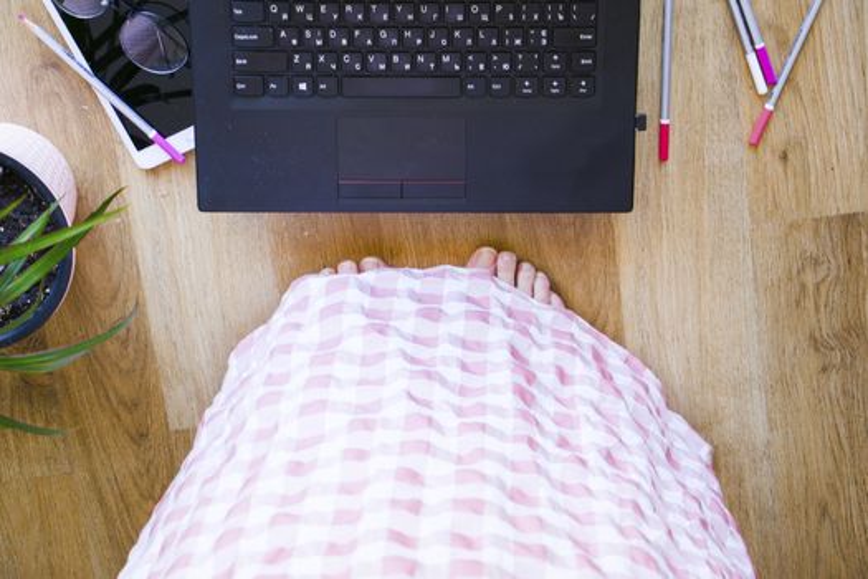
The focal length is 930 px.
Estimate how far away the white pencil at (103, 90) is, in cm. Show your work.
Edge pixels: (20, 16), (183, 162)
Actual size across the line of sight ≈ 20.4 cm
Apparent size = sqrt((183 - 20)^2 + (162 - 16)^2) = 219 px
Depth = focal length * actual size / apparent size = 930 * 20.4 / 219 = 86.6 cm
